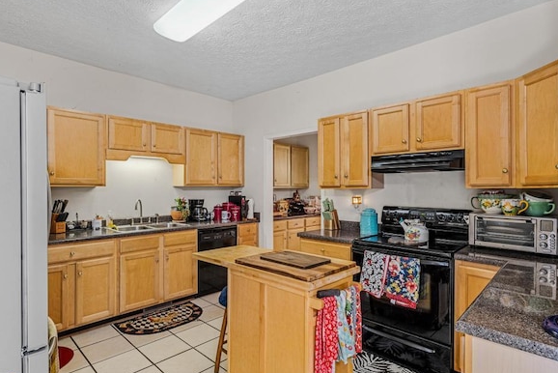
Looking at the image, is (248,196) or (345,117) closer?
(345,117)

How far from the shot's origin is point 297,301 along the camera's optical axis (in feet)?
5.46

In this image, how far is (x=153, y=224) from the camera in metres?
4.06

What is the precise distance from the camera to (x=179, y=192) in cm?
442

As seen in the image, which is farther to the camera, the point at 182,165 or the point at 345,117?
the point at 182,165

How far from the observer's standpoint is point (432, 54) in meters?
3.01

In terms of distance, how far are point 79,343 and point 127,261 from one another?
33.1 inches

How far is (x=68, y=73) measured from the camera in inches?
133

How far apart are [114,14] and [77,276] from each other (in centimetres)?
241

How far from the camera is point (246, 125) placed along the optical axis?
489 centimetres

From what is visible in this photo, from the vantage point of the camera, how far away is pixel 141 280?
11.1 feet

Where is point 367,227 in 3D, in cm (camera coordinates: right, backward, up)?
(90, -318, -42)

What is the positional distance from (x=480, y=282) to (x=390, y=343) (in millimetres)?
887

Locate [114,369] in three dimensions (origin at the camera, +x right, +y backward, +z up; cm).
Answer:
(-131, -239, -145)

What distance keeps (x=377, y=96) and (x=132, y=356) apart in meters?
3.45

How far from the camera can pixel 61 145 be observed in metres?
3.08

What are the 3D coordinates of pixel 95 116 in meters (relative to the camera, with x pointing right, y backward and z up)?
(-2.02, -3.32, 0.77)

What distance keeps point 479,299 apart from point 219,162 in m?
3.73

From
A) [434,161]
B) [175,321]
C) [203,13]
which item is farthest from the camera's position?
[175,321]

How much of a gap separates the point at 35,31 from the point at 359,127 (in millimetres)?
3178

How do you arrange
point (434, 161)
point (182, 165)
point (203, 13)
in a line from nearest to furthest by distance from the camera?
point (203, 13), point (434, 161), point (182, 165)

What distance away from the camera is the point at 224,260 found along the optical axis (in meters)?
2.02

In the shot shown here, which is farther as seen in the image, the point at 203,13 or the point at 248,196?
the point at 248,196
